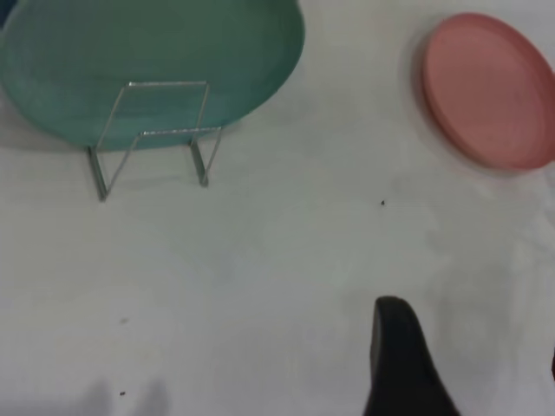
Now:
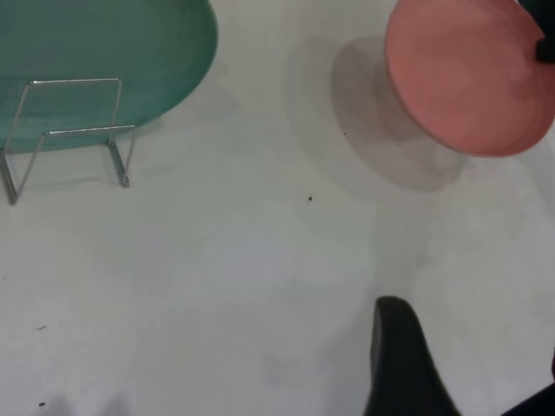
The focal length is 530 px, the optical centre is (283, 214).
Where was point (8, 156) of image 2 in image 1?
[99, 154]
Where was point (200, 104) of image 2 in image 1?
[277, 106]
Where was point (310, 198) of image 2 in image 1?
[382, 203]
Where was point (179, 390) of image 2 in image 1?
[252, 387]
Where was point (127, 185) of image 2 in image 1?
[207, 184]
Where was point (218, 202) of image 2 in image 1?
[292, 204]
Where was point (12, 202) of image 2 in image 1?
[102, 198]
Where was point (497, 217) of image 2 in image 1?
out of view
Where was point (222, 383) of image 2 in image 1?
[292, 383]
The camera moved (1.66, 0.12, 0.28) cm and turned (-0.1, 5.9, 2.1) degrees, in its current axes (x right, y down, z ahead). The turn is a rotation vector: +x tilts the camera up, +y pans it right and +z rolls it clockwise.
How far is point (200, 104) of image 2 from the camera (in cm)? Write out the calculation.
Match in image 1: (277, 106)
Lens distortion: small
Without the rotation = (277, 106) rotated by (0.1, -5.9, -2.1) degrees = (218, 106)
Shift in x = 218 - 200 = 18 px
Pixels from centre = 218 - 283 = -65 px
Depth = (focal length × move right - pixels from centre × move ahead) / shift = (530 × 1.66 - (-65) × 0.28) / 18 = (879.8 - (-18.2)) / 18 = 898 / 18 = 49.9 cm
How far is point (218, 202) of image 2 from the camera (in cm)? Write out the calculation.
Match in image 1: (292, 204)
Lens distortion: small
Without the rotation = (292, 204) rotated by (0.1, -5.9, -2.1) degrees = (237, 204)
Shift in x = 237 - 218 = 19 px
Pixels from centre = 237 - 283 = -46 px
Depth = (focal length × move right - pixels from centre × move ahead) / shift = (530 × 1.66 - (-46) × 0.28) / 19 = (879.8 - (-12.88)) / 19 = 892.68 / 19 = 47.0 cm
